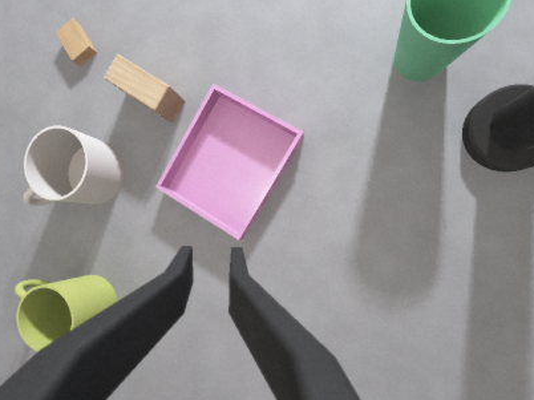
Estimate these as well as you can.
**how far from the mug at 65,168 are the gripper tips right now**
Approx. 437 millimetres.

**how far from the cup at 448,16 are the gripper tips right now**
Approx. 395 millimetres.

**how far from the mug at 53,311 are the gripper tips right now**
Approx. 423 millimetres.

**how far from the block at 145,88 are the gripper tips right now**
Approx. 348 millimetres.

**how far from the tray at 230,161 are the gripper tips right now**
Approx. 321 millimetres.

